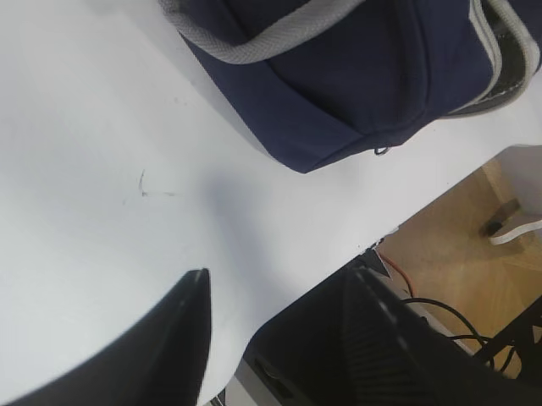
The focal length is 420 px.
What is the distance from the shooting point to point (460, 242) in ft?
4.276

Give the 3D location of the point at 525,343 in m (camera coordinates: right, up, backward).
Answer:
(0.328, -0.200, -0.541)

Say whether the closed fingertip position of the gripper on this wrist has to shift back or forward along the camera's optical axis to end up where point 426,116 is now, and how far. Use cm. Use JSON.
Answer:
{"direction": "forward", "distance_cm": 8.6}

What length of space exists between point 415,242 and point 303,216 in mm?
968

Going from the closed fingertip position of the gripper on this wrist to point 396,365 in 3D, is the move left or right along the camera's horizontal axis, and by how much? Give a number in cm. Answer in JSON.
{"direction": "right", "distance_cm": 2.1}

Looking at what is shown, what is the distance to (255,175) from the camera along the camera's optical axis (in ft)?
1.195

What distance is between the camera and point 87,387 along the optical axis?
0.064 meters

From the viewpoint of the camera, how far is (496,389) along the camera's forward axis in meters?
0.064

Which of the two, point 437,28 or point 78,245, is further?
point 78,245

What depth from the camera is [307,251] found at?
1.242ft

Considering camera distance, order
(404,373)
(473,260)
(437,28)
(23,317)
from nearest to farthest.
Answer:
(404,373)
(437,28)
(23,317)
(473,260)

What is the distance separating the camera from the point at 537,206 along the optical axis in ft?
4.151

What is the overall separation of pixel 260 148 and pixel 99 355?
0.298 m

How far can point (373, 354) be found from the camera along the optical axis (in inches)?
3.67

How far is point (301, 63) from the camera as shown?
223 millimetres

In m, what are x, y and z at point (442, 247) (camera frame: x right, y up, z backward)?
(0.525, -0.180, -1.282)

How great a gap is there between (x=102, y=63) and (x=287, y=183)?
181mm

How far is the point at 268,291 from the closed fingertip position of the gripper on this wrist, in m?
0.255

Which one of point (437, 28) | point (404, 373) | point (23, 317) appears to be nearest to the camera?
point (404, 373)

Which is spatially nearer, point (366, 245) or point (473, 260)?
point (366, 245)

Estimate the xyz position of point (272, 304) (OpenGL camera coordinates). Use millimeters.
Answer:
(1, -103, -370)

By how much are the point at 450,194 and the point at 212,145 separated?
3.633 feet

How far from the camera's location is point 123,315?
1.098 feet

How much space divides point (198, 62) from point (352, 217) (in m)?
0.196

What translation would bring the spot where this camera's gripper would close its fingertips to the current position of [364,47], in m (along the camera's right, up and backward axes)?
(0.042, 0.098, -0.076)

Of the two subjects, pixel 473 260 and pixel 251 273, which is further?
pixel 473 260

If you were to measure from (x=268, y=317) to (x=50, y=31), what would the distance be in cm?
29.1
